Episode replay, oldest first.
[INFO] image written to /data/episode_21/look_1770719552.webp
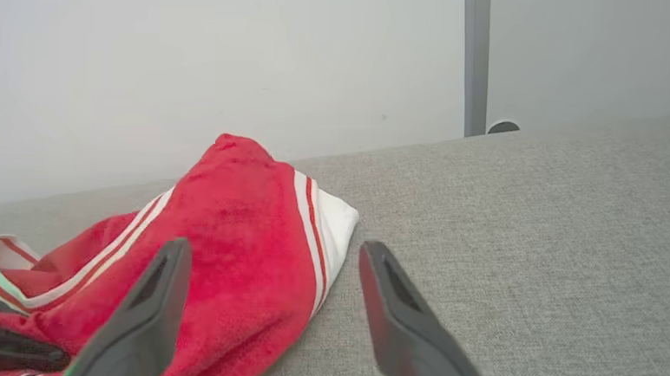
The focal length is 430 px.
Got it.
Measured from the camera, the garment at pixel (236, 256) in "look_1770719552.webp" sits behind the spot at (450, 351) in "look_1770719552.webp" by 11.4cm.
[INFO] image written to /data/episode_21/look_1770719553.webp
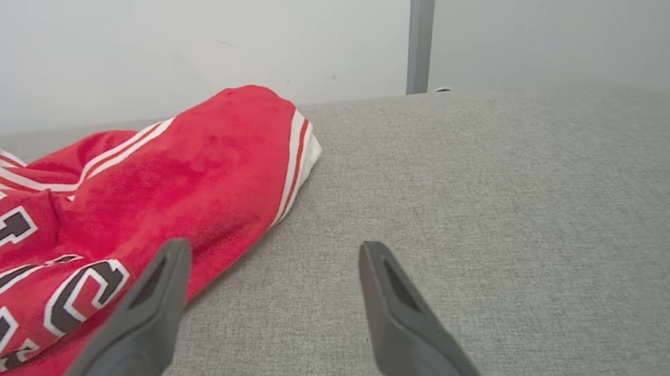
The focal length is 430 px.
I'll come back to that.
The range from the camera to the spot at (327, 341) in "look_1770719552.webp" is 20.6cm.
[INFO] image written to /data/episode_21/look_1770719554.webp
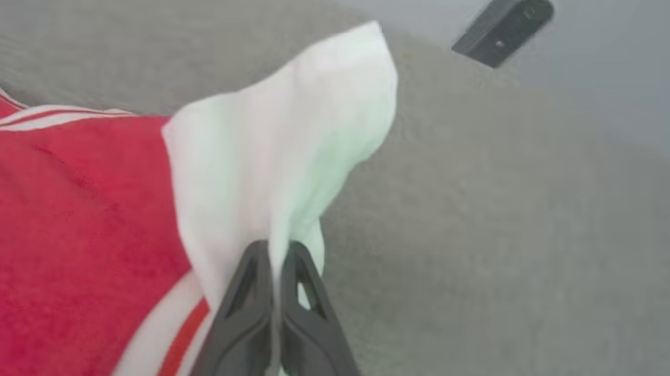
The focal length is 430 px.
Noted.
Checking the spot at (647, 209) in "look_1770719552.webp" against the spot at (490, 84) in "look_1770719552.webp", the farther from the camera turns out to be the spot at (490, 84) in "look_1770719552.webp".
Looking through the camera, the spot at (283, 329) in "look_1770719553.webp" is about 19.4cm away.
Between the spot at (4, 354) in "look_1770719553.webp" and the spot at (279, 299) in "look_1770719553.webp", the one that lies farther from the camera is the spot at (279, 299) in "look_1770719553.webp".
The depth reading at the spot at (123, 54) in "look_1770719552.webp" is 53.4cm.
